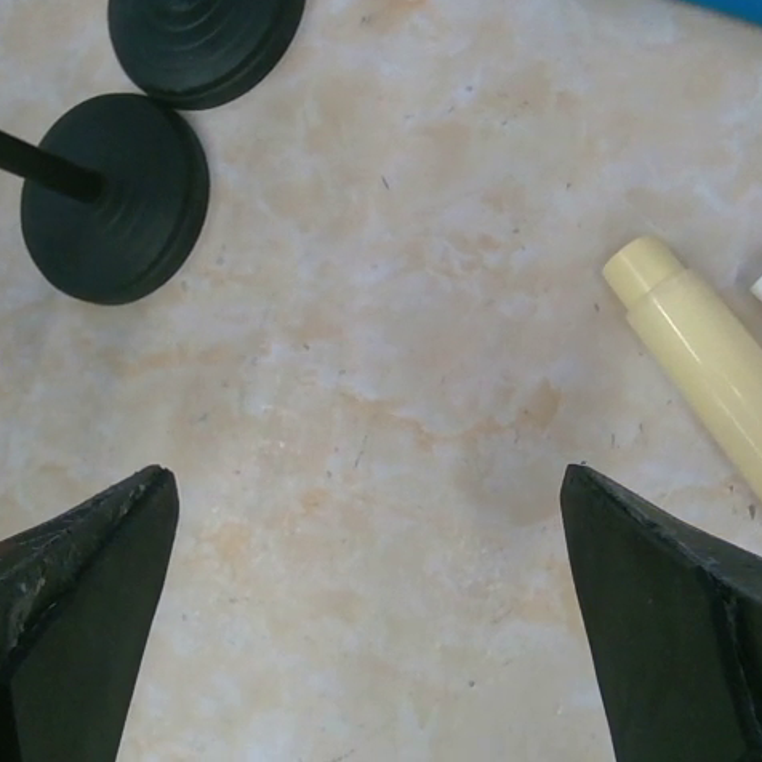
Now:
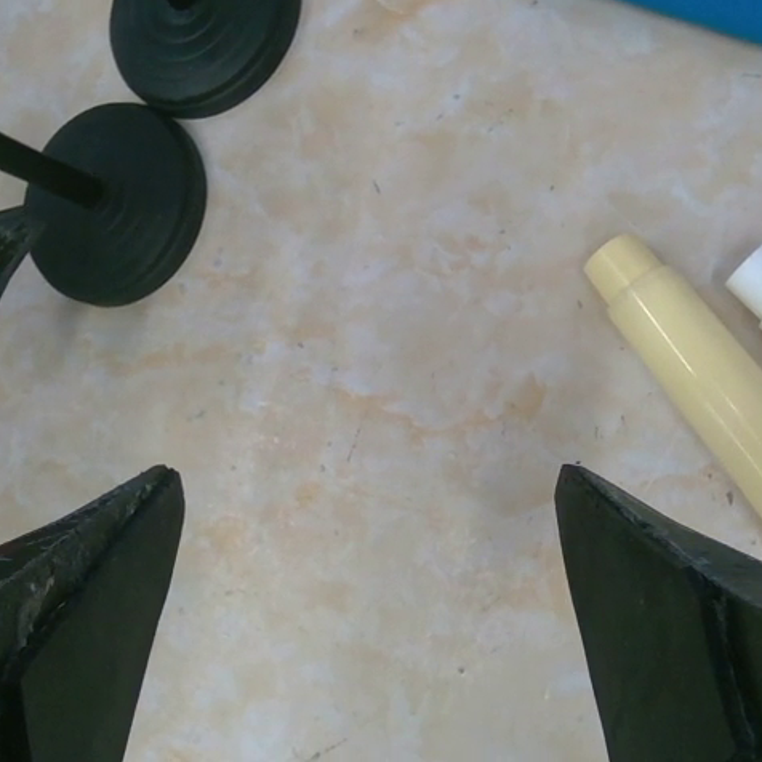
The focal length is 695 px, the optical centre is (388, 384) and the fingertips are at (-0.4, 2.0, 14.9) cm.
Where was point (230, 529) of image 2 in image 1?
[234, 535]
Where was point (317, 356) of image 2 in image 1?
[324, 358]
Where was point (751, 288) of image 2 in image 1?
out of view
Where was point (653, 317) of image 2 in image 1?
[675, 324]
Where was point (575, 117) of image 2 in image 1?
[593, 111]
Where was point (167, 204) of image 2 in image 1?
[168, 199]
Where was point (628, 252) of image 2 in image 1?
[650, 255]
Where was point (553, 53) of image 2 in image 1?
[570, 43]
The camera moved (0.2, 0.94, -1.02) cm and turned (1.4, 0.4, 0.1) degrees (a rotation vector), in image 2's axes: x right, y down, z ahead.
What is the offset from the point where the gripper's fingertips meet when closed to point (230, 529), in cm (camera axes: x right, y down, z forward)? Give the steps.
In image 1: (234, 535)
Lens distortion: small
Corrected for the turn = (234, 535) rotated by (-1.4, -0.4, -0.1) degrees = (228, 553)
Parallax in y = 553 - 529 = 24 px
Pixels from centre = 553 - 384 = 169 px
Depth = (focal length * move down - pixels from centre * move ahead) / parallax = (695 * 0.94 - 169 * (-1.02)) / 24 = (653.3 - (-172.38)) / 24 = 825.68 / 24 = 34.4 cm
Right of the camera = (x - centre x) * depth / focal length = (230 - 388) * 34.4 / 695 = -7.8 cm
Down from the camera = (y - centre y) * depth / focal length = (529 - 384) * 34.4 / 695 = 7.2 cm
Offset = (right, down, depth) - fingertips = (-7.8, 7.2, 34.4) - (-0.4, 2.0, 14.9) = (-7.4, 5.2, 19.5) cm
Is that point where the fingertips would close? no
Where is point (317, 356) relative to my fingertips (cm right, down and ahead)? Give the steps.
In image 1: (324, 358)
Lens distortion: small
Corrected for the turn = (324, 358) rotated by (-1.4, -0.4, -0.1) degrees = (319, 375)
Parallax in y = 375 - 356 = 19 px
Pixels from centre = 375 - 384 = -9 px
Depth = (focal length * move down - pixels from centre * move ahead) / parallax = (695 * 0.94 - (-9) * (-1.02)) / 19 = (653.3 - 9.18) / 19 = 644.12 / 19 = 33.9 cm
Right of the camera = (x - centre x) * depth / focal length = (317 - 388) * 33.9 / 695 = -3.5 cm
Down from the camera = (y - centre y) * depth / focal length = (356 - 384) * 33.9 / 695 = -1.4 cm
Offset = (right, down, depth) - fingertips = (-3.5, -1.4, 33.9) - (-0.4, 2.0, 14.9) = (-3.1, -3.4, 19.0) cm
Is that point where the fingertips would close? no
